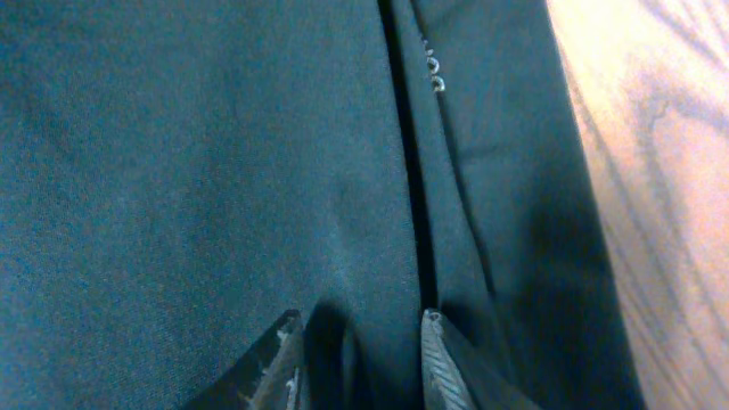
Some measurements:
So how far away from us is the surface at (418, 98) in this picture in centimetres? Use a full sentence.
In this image, the depth of the surface at (418, 98) is roughly 12.8 cm.
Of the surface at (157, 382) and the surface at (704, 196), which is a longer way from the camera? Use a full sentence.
Between the surface at (157, 382) and the surface at (704, 196), the one lying at greater depth is the surface at (704, 196).
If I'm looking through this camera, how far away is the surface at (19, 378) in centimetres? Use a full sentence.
From the lens, the surface at (19, 378) is about 9.6 cm away.
